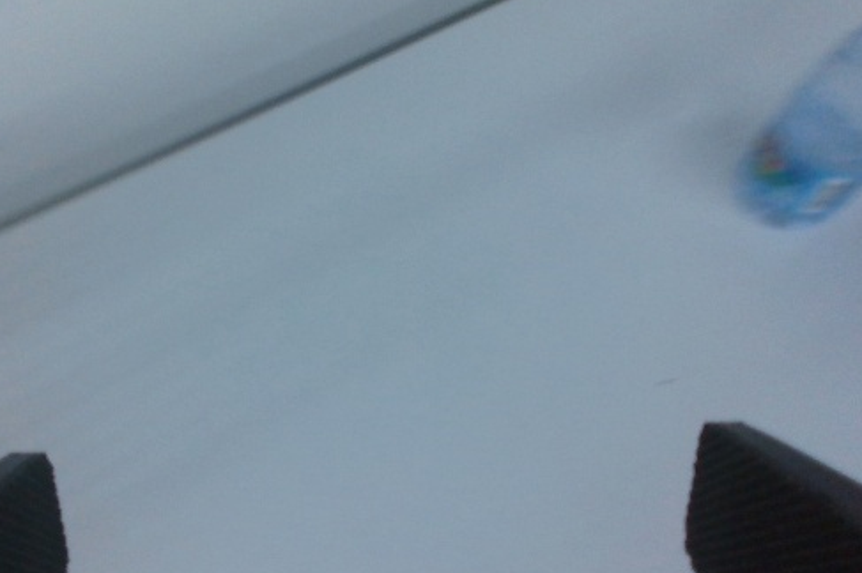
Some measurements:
the bottle near (x=827, y=133) left-right relation to gripper = Right
end effector to the bottle near (x=827, y=133) axial = 33.5 cm
